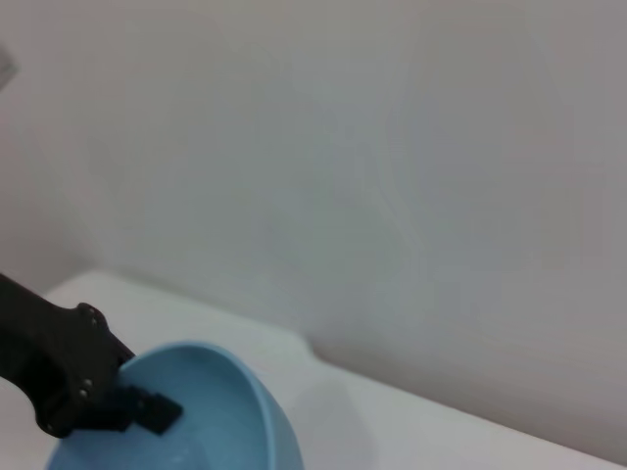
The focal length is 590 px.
[INFO] depth of the point at (416, 449) (centimetres): 43.4
[INFO] distance camera to the point at (322, 298) (centimetres): 53.3
[INFO] estimated 3D distance, the point at (322, 298) to the point at (354, 259) (centimetres): 6.6
[INFO] est. distance the point at (416, 449) to the point at (381, 411) (centimetres): 5.0
